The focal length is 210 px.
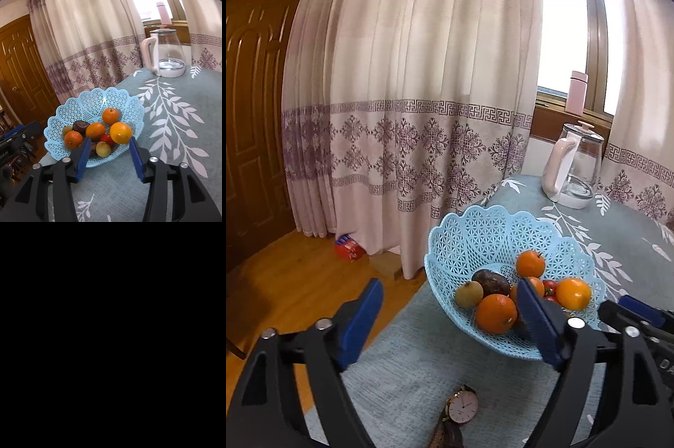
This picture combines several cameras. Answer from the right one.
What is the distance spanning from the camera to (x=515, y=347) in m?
0.163

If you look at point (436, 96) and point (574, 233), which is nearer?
point (574, 233)

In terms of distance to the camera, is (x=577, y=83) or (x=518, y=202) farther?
(x=577, y=83)

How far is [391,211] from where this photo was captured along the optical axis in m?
1.054

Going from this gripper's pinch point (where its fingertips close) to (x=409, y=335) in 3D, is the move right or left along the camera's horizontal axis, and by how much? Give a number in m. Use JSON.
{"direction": "left", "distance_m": 0.040}

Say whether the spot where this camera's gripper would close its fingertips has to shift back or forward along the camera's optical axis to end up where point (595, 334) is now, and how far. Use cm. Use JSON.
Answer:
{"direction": "back", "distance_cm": 7.1}

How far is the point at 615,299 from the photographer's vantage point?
0.764 feet

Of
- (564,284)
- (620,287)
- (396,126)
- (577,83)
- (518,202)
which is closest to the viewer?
(564,284)

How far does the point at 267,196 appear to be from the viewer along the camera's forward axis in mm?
1097

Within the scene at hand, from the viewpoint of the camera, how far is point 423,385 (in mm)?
144

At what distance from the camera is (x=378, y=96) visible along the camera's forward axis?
0.749 m

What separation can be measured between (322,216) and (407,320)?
1.346 m

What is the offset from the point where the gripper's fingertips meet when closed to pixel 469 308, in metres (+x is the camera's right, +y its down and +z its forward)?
(0.020, 0.045, 0.060)

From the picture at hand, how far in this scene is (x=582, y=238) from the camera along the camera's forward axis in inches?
13.84

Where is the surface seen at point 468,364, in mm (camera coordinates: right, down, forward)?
(18, 129, 165)

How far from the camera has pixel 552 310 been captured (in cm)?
8.0

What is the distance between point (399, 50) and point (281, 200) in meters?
1.323

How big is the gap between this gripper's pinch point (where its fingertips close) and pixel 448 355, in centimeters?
9.7

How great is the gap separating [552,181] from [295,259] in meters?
1.477

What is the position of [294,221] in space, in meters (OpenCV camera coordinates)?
(-1.237, -0.024, 1.363)

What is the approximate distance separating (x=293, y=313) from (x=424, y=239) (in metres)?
0.828

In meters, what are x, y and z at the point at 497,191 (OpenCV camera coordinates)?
(0.111, -0.075, 0.479)

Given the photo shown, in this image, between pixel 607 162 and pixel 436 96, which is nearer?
pixel 607 162

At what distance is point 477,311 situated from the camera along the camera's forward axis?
0.590 feet

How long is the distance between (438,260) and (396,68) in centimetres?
87.4

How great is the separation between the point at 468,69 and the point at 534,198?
47.5 cm

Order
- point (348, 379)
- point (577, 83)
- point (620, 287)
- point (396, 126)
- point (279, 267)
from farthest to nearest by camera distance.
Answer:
point (279, 267) > point (396, 126) > point (577, 83) > point (620, 287) > point (348, 379)
